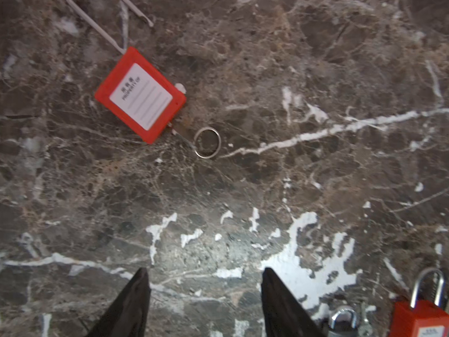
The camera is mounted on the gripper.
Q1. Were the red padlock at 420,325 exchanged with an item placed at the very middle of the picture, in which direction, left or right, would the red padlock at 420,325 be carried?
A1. Left.

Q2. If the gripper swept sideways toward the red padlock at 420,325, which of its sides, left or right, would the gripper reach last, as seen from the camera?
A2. Right.

